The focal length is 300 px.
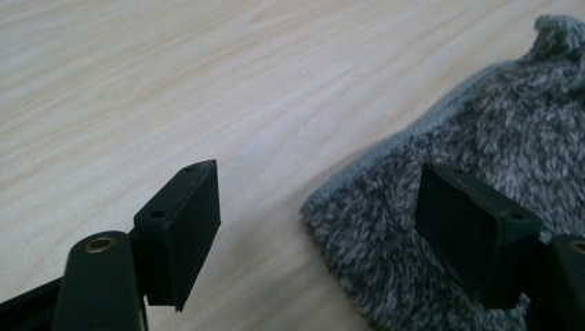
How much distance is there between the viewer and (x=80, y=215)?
0.393 feet

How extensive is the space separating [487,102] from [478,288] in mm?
87

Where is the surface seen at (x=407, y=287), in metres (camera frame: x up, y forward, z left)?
(-0.038, 0.092, -0.036)

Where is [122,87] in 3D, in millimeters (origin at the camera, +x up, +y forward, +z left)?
(37, 143, 81)

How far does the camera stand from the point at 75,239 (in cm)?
11.6

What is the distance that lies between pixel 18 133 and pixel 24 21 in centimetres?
7.0

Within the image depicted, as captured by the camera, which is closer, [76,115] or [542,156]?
[542,156]

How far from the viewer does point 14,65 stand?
0.481 feet

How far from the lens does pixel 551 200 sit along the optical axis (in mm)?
106

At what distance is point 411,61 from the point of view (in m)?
0.153

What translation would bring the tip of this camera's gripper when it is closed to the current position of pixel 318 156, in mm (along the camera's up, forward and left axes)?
(10, 19, -1)

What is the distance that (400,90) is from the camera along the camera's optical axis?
0.480 ft

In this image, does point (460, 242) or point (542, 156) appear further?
point (542, 156)

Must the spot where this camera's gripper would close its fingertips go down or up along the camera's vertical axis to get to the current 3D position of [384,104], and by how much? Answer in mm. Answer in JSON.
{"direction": "up", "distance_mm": 36}

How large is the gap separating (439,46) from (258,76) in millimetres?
97

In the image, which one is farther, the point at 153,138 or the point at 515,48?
the point at 515,48

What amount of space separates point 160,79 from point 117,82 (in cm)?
2.1

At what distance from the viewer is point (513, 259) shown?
0.219 feet

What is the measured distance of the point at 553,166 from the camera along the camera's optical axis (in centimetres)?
11.3

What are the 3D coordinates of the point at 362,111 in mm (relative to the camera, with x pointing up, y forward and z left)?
(25, 141, -34)

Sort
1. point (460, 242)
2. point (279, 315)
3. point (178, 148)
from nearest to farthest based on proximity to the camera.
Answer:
point (460, 242) → point (279, 315) → point (178, 148)

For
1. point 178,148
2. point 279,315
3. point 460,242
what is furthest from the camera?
point 178,148

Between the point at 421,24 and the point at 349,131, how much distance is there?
8.2 centimetres

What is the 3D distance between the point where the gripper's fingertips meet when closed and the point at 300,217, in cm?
1.8

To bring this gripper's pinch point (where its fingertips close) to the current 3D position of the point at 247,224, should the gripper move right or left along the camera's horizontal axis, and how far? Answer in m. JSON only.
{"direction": "left", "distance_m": 0.028}

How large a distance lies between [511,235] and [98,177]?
0.473ft

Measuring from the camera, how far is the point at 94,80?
0.474ft
